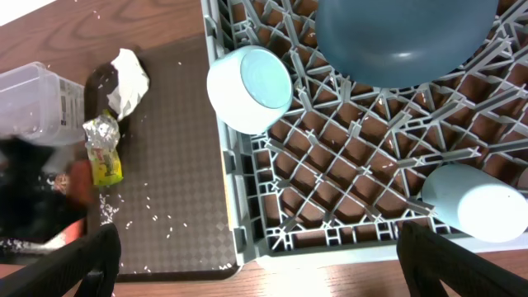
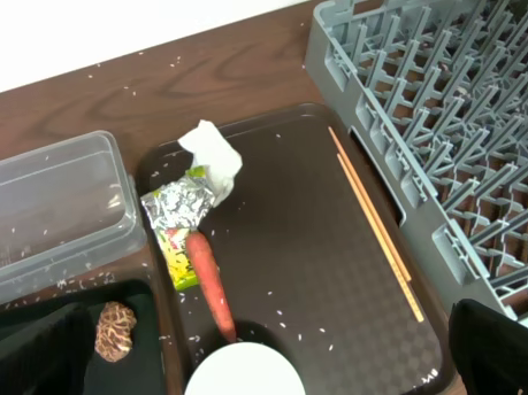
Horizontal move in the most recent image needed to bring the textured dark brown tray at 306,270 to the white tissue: left.
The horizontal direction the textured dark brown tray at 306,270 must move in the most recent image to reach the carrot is left.
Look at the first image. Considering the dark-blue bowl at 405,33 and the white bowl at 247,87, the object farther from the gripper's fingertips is the dark-blue bowl.
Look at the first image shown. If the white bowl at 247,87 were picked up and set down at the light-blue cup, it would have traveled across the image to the right.
